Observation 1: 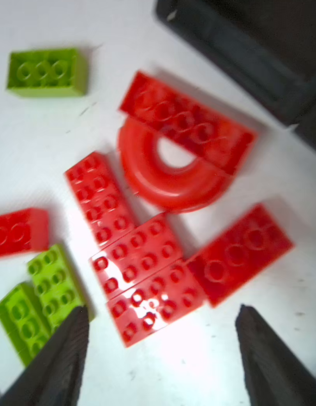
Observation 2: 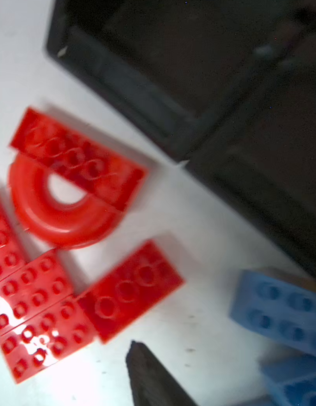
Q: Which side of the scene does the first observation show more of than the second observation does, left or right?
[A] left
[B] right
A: A
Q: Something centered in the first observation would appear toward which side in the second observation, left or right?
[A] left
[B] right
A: A
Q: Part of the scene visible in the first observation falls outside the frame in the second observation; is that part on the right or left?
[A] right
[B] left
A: B
